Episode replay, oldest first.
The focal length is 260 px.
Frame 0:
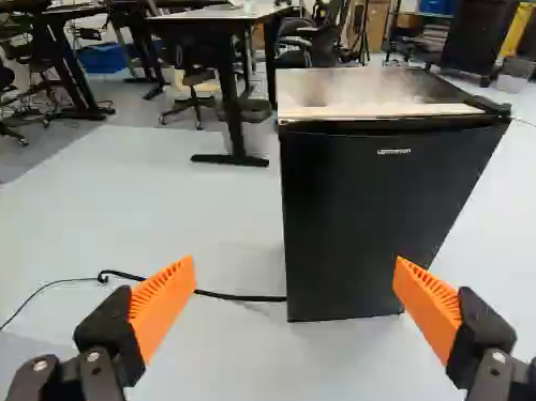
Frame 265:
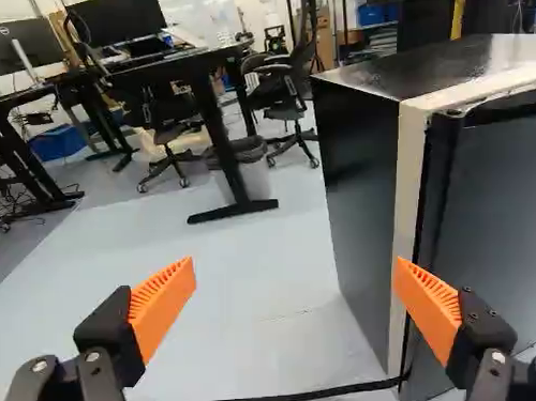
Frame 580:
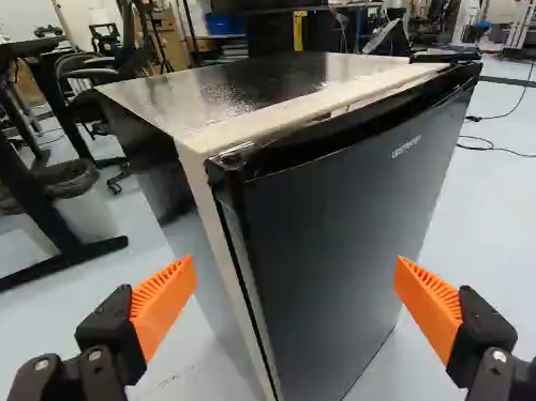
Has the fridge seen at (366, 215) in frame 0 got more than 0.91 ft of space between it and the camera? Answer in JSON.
{"value": true}
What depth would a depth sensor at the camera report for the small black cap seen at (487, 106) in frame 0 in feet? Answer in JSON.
{"value_ft": 1.6}
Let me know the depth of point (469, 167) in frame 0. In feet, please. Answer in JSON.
{"value_ft": 1.7}
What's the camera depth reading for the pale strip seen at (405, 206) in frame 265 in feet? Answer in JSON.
{"value_ft": 1.2}
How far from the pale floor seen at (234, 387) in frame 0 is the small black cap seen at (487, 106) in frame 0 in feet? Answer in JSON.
{"value_ft": 3.4}
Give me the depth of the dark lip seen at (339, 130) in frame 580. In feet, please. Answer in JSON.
{"value_ft": 0.8}
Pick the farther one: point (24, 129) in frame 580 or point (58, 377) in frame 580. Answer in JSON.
{"value": "point (24, 129) in frame 580"}
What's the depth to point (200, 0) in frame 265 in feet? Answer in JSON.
{"value_ft": 13.5}
